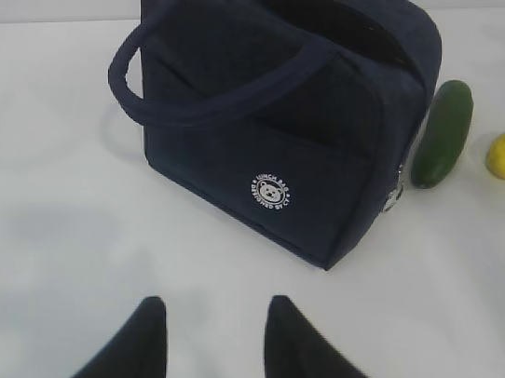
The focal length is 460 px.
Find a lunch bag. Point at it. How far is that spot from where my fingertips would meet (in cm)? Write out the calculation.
Where the fingertips would meet: pixel (215, 329), depth ≈ 12.0 cm
Lunch bag: pixel (291, 122), depth ≈ 30.7 cm
Forward = object depth - fingertip depth = 30.7 - 12.0 = 18.7 cm
Right of the fingertips ≈ 5.4 cm
Down from the fingertips ≈ -8.9 cm
Distance = √(forward² + right² + down²) = √(18.7² + 5.4² + (-8.9)²) = 21.4 cm
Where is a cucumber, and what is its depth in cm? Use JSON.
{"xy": [442, 130], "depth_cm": 43.7}
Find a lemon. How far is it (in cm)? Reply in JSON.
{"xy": [496, 155], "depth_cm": 44.5}
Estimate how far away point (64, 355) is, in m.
0.348
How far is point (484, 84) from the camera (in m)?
0.542
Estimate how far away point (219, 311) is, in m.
0.369
